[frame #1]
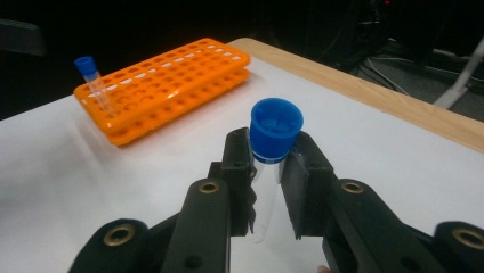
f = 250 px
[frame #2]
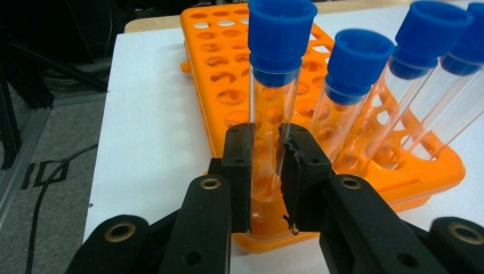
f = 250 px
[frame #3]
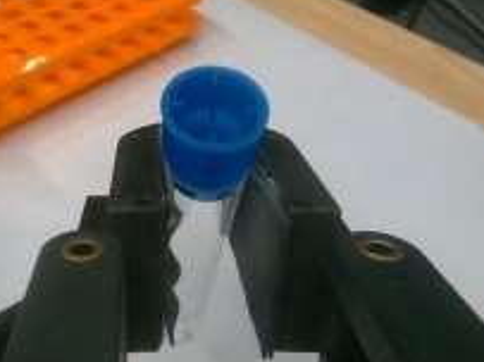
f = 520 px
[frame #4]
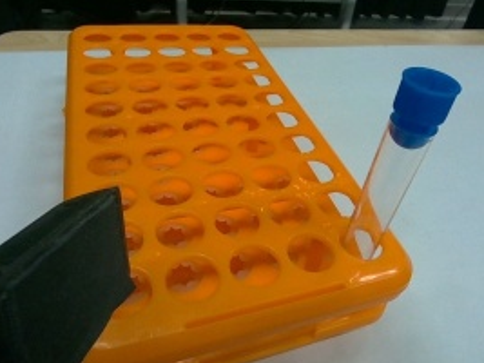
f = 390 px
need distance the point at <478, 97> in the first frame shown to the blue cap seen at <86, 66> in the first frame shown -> Between the point at <478, 97> in the first frame shown and the blue cap seen at <86, 66> in the first frame shown, the distance is 183.0 cm.
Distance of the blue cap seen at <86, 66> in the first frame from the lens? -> Relative to the camera, the blue cap seen at <86, 66> in the first frame sits at a depth of 25.1 cm.
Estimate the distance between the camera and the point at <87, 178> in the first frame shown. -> The estimated depth of the point at <87, 178> in the first frame shown from the camera is 29.1 cm.
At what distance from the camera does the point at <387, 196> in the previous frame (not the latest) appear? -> The estimated depth of the point at <387, 196> in the previous frame (not the latest) from the camera is 31.9 cm.
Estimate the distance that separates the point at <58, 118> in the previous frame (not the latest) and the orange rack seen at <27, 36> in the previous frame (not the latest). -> A straight line from the point at <58, 118> in the previous frame (not the latest) to the orange rack seen at <27, 36> in the previous frame (not the latest) would be 5.7 cm long.
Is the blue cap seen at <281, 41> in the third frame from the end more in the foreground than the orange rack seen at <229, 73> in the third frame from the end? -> yes
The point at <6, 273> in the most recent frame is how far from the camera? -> Looking through the camera, the point at <6, 273> in the most recent frame is about 6.1 cm away.
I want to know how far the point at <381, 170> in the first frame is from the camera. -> By my estimate, the point at <381, 170> in the first frame is 27.4 cm from the camera.
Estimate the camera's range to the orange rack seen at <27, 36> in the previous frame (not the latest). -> Measured from the camera, the orange rack seen at <27, 36> in the previous frame (not the latest) is 31.4 cm away.
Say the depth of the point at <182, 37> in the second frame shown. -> The z-distance from the camera to the point at <182, 37> in the second frame shown is 31.6 cm.
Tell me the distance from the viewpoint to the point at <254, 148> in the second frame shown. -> Relative to the camera, the point at <254, 148> in the second frame shown sits at a depth of 8.1 cm.
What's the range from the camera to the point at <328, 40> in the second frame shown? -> The camera sees the point at <328, 40> in the second frame shown at a depth of 21.7 cm.
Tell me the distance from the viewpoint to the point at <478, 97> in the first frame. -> Seen from the camera, the point at <478, 97> in the first frame lies at a depth of 135.3 cm.
